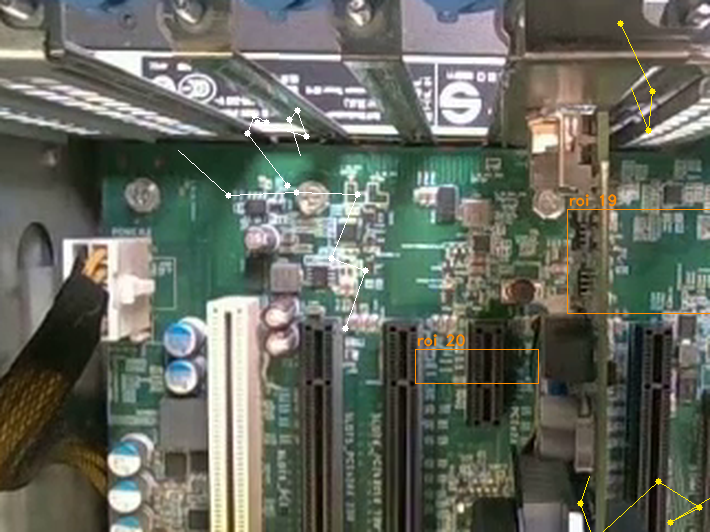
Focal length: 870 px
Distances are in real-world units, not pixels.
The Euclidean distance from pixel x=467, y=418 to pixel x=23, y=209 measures 113 millimetres.
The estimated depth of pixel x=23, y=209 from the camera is 206 millimetres.
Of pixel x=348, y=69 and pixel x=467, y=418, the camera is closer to pixel x=348, y=69.
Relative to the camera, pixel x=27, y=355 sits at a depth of 164 millimetres.
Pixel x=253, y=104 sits 163 millimetres from the camera.
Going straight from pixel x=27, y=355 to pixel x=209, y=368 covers 54 millimetres.
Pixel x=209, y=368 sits 212 millimetres from the camera.
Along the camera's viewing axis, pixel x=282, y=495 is 221 millimetres out.
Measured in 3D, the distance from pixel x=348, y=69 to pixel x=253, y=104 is 47 millimetres.
